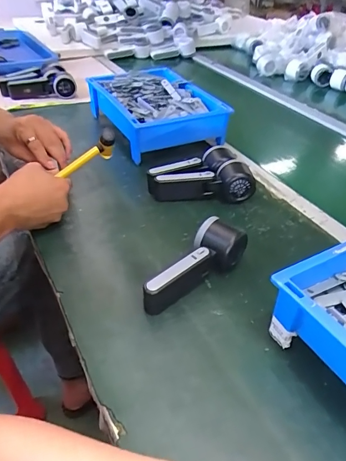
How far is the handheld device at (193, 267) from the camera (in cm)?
47.4
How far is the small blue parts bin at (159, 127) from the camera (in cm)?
81.8
